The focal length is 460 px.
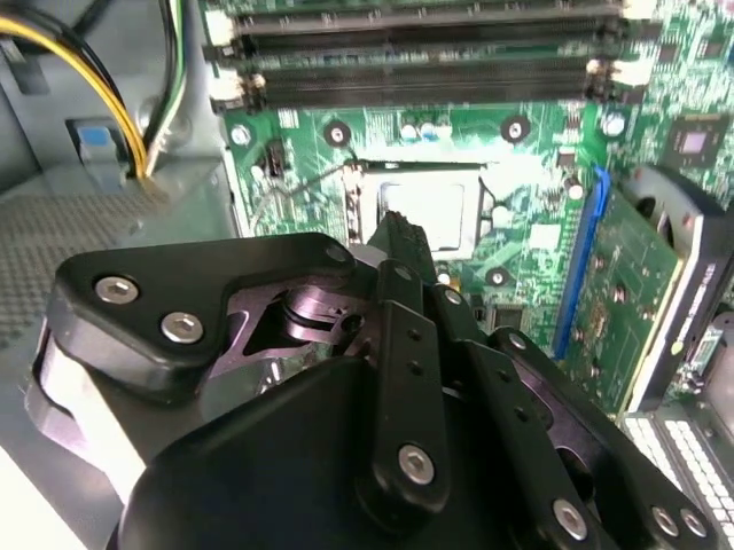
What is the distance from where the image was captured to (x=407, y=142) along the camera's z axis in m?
0.196

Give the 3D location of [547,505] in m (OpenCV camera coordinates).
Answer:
(0.027, 0.034, 0.066)

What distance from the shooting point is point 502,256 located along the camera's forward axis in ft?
0.732

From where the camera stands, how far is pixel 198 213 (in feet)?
0.641

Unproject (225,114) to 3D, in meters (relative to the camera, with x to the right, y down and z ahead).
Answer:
(-0.057, -0.065, 0.184)

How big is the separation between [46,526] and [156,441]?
0.093 m

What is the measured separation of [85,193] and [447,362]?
173 millimetres

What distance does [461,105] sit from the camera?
0.186m

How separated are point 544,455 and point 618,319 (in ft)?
0.393

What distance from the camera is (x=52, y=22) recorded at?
0.471 ft

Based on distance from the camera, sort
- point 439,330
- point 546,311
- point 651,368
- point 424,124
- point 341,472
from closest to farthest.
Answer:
1. point 341,472
2. point 439,330
3. point 651,368
4. point 424,124
5. point 546,311

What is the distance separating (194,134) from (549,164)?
0.162 metres

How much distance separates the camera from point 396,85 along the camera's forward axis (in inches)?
7.03

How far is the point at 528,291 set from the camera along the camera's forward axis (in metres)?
0.234

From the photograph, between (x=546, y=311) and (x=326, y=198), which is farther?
(x=546, y=311)

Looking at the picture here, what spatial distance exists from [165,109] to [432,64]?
0.111m

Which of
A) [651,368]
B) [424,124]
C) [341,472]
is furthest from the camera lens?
[424,124]

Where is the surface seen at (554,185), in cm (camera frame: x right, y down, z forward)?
(8.4, -3.9, 20.0)

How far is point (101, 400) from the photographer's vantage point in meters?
0.066

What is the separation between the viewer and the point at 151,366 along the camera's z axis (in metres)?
0.065

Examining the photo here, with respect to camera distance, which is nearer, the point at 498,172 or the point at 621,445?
the point at 621,445

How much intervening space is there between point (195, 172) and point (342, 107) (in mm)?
74

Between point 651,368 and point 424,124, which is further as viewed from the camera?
point 424,124
